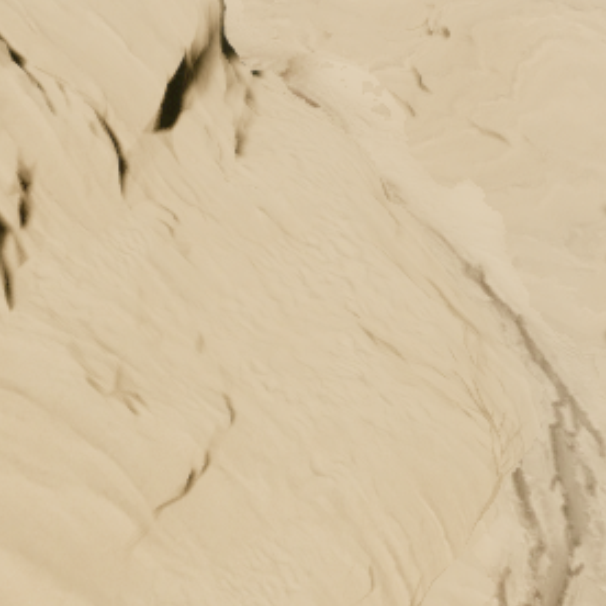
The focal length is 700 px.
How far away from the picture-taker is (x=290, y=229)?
20335 mm

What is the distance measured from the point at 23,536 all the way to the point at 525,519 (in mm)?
18716

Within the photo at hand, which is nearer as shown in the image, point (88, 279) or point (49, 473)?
point (49, 473)

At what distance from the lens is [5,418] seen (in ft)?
41.0

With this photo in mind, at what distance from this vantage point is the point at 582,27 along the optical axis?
30.7 meters

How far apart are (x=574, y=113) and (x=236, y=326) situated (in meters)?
21.1

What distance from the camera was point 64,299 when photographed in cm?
1431

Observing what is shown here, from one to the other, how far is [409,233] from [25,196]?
514 inches

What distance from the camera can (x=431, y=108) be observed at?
3570 centimetres

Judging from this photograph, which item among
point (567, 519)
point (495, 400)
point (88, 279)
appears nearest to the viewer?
point (88, 279)

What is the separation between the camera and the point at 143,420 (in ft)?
43.4

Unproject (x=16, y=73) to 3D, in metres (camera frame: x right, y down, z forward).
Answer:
(-6.53, -5.23, 14.79)

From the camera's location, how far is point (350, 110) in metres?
37.4

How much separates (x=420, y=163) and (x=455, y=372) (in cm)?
1850

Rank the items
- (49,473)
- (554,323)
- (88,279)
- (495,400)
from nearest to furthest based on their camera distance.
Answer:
(49,473), (88,279), (495,400), (554,323)

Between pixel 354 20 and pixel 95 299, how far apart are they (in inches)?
1196

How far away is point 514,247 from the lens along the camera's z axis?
3229 centimetres

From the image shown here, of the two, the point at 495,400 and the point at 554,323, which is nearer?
the point at 495,400

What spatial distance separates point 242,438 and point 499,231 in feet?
72.0

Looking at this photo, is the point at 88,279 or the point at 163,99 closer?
the point at 88,279

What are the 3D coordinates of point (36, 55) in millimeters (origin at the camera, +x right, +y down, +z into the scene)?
(-6608, -6117, 16074)

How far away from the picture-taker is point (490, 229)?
109ft

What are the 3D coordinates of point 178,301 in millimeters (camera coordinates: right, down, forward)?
(-2961, -91, 16310)
